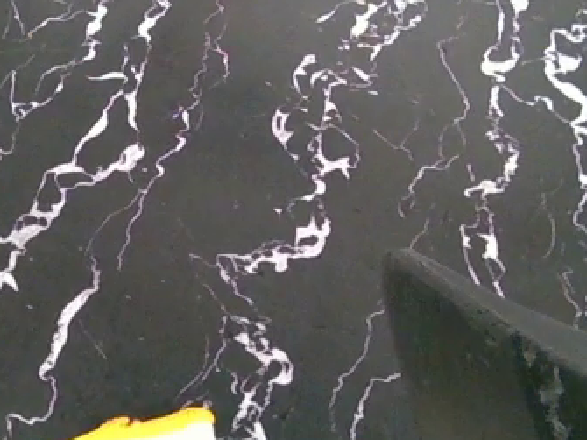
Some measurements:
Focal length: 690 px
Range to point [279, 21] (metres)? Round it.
0.45 m

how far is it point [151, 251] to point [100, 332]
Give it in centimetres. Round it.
5 cm

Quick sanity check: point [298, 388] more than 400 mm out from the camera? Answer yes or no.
no

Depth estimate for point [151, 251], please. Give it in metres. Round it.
0.34 m

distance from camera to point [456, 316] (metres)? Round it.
0.12 m

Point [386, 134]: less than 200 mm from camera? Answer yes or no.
no

